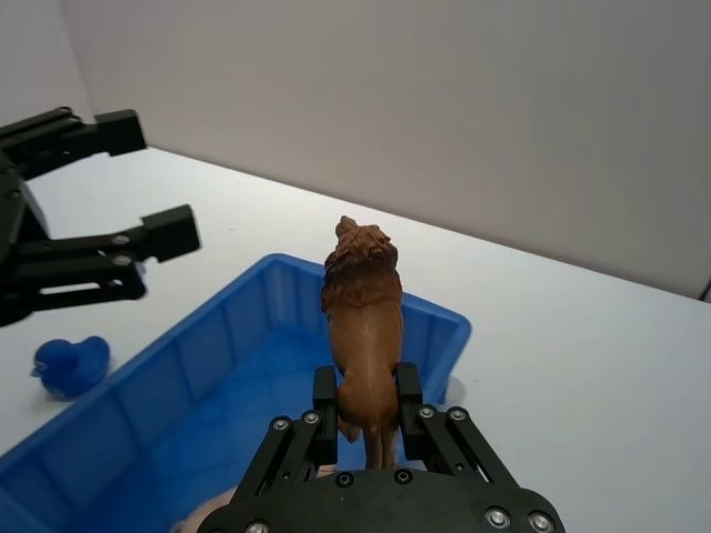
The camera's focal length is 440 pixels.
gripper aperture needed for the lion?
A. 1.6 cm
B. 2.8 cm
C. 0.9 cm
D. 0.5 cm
B
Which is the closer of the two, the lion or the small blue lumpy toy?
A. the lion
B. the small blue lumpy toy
A
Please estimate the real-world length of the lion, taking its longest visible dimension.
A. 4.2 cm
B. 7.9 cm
B
